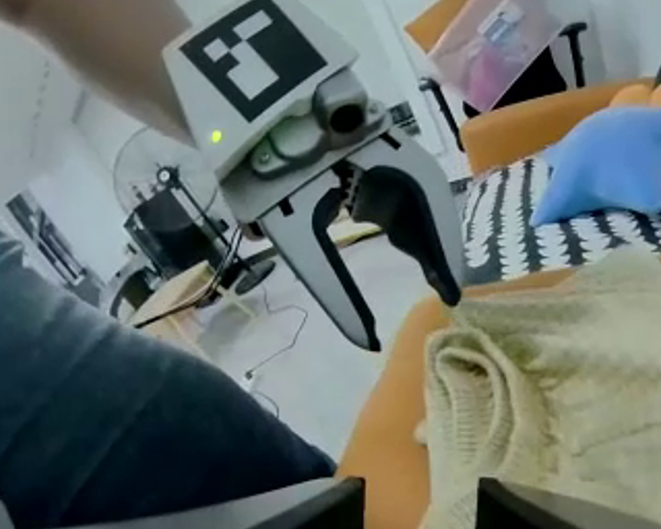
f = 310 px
What is the depth value of point (323, 341)? Reply in plain English. Looks like 1.40 metres.
Which one is farther, camera-wise: point (372, 42) or point (589, 242)? Reply in plain English. My answer is point (372, 42).
Please tell me the depth of point (277, 195) as seen from the camera. Reply in plain English. Approximately 0.18 metres.
dist point (263, 65) to point (372, 42)? Reply in plain English. Around 1.97 metres, point to point.
Estimate the camera's range to point (228, 335). Reply in plain English. Close to 2.10 metres.
How far is point (323, 341) from point (228, 335)? Reply in plain English. ~0.96 metres
